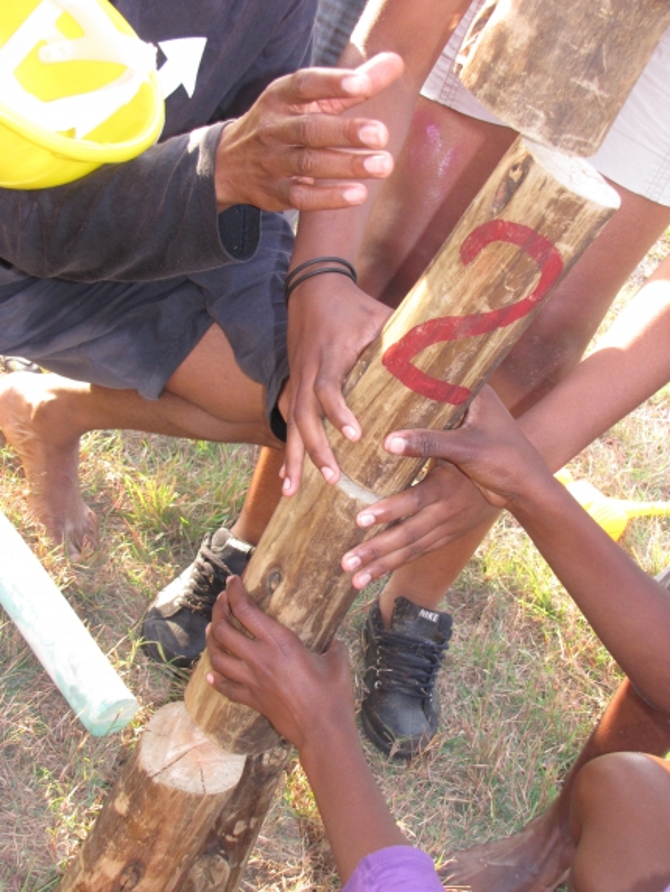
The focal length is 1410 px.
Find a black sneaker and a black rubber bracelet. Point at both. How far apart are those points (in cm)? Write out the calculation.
Black sneaker: pixel (402, 676), depth: about 164.8 cm
Black rubber bracelet: pixel (312, 274), depth: about 130.8 cm
Difference across the image: about 44.1 cm
Depth difference = 164.8 - 130.8 = 34.0 cm
Total distance = sqrt(difference across the image^2 + depth difference^2) = sqrt(44.1^2 + 34.0^2) = 55.7 cm
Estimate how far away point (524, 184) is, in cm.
105.6
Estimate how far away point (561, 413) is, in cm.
139.6
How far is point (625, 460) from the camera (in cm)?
220.6
